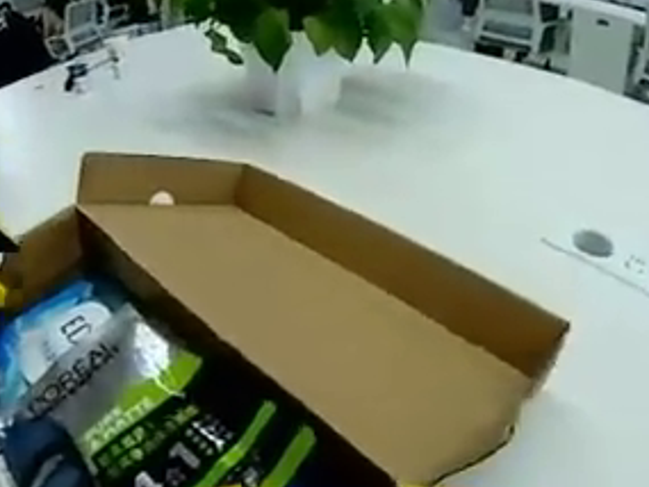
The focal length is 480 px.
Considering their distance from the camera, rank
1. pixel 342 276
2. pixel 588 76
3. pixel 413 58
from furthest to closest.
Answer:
pixel 588 76, pixel 413 58, pixel 342 276

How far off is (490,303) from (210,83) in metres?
0.76

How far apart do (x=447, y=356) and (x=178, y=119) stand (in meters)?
0.60

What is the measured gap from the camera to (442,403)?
200 mm

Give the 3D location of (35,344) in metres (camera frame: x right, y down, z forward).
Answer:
(-0.191, 0.064, 0.271)

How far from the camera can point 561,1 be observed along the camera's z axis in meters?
2.56

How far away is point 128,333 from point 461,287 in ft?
0.65

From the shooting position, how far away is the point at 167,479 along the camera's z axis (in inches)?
6.62

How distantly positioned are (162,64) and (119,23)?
5.26 meters

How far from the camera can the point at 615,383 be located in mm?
265

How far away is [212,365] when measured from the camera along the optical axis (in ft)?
0.70

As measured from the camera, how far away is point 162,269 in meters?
0.25

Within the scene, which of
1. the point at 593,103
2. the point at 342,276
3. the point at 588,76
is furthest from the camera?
the point at 588,76

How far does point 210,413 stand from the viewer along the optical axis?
192 millimetres

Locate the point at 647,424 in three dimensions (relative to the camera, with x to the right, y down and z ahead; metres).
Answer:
(0.204, 0.109, 0.235)

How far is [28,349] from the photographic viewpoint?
0.881ft

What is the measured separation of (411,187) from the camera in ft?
1.58

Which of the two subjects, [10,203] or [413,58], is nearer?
[10,203]

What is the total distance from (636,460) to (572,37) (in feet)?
9.82

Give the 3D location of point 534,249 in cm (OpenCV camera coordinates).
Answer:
(18.1, 0.3, 38.7)

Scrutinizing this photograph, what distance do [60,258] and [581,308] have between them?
38.9cm

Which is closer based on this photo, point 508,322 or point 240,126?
point 508,322

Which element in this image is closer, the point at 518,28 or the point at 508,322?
the point at 508,322
